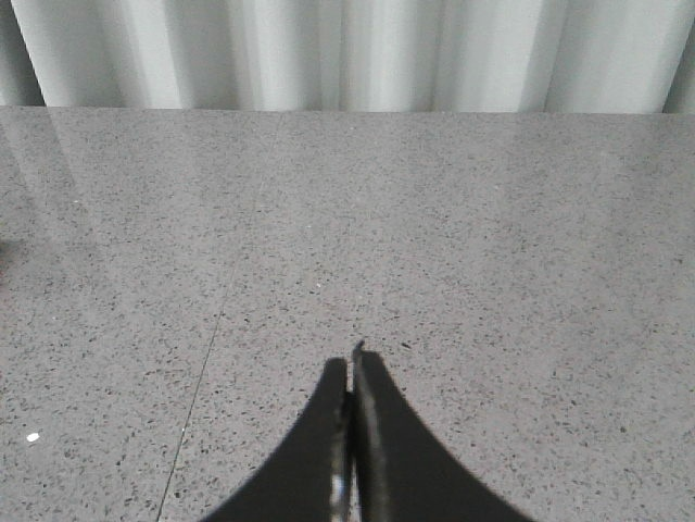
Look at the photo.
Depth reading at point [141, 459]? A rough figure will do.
Looks like 277 millimeters.
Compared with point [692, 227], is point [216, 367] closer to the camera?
Yep
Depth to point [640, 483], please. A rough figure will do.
About 268 millimeters.
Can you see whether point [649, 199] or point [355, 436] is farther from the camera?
It's point [649, 199].
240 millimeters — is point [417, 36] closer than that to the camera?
Nope
